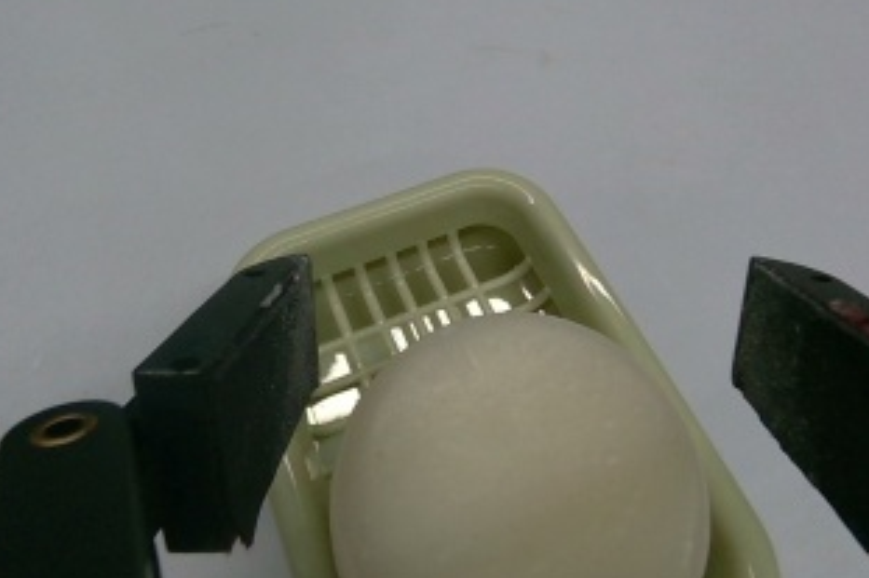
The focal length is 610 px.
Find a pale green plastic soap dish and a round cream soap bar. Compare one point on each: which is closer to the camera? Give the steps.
Pale green plastic soap dish: pixel (459, 249), depth ≈ 16.1 cm
Round cream soap bar: pixel (518, 484), depth ≈ 9.9 cm
Depths: 9.9 < 16.1
Closer to the camera: round cream soap bar
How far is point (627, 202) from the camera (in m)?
0.196
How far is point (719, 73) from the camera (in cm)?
22.9
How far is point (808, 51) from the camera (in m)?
0.239
